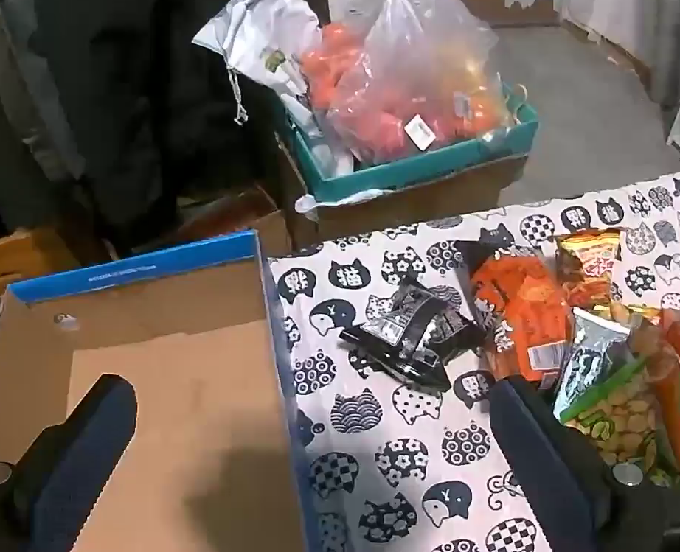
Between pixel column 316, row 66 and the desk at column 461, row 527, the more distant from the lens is pixel column 316, row 66.
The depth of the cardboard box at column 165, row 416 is thirty-five centimetres.
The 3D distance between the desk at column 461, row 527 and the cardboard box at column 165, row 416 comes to twenty-six centimetres.
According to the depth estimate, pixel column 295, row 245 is seventy-nine centimetres from the camera.
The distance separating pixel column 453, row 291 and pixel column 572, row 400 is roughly sixteen centimetres.
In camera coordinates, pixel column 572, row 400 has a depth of twenty-nine centimetres.
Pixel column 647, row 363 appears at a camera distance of twenty-eight centimetres.
